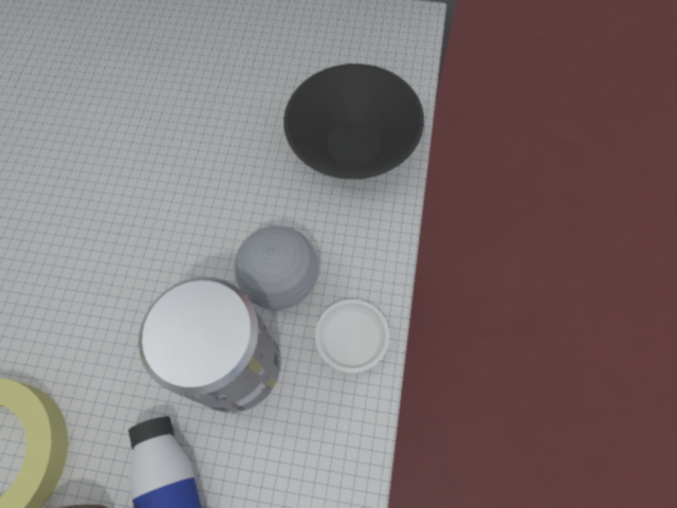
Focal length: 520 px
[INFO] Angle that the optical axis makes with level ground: 67 degrees
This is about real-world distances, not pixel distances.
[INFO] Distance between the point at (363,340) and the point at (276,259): 10.0cm
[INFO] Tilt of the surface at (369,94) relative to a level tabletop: 48 degrees
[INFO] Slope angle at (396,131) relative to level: 48 degrees
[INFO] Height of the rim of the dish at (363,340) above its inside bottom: 0.9cm
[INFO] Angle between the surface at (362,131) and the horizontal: 0 degrees
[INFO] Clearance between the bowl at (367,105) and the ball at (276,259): 5.4cm
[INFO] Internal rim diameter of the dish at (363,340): 5.2cm
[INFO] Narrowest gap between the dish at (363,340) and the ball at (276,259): 1.9cm
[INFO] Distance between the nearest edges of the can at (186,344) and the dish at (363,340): 3.0cm
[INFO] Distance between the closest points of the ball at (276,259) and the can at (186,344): 0.9cm
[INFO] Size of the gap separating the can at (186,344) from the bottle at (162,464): 2.1cm
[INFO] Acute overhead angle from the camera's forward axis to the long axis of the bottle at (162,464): 16 degrees
